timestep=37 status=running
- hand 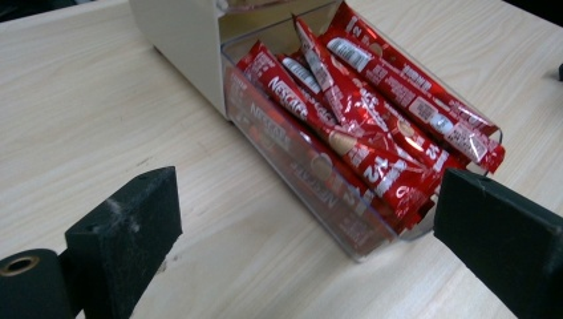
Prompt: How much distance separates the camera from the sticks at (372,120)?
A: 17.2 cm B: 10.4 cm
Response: A

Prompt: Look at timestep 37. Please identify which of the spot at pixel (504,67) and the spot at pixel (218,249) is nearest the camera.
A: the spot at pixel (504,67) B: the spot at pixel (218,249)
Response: B

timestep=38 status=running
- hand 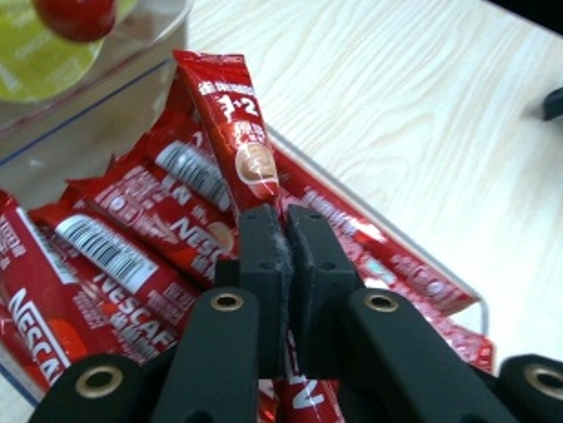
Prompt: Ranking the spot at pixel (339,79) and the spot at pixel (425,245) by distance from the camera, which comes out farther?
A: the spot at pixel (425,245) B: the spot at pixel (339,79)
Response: B

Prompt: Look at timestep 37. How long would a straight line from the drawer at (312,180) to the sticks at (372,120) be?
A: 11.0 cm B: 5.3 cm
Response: B

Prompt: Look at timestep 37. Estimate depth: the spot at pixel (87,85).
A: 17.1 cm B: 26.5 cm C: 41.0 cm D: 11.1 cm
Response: B

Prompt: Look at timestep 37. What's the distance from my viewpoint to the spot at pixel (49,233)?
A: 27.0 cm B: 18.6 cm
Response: B

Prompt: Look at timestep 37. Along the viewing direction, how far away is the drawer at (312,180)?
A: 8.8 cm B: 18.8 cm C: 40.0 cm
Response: B

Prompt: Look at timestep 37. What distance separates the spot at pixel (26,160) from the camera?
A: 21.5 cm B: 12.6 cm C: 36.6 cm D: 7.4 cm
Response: A

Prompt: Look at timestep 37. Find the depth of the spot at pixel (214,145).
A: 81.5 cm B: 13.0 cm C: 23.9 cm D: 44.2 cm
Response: C

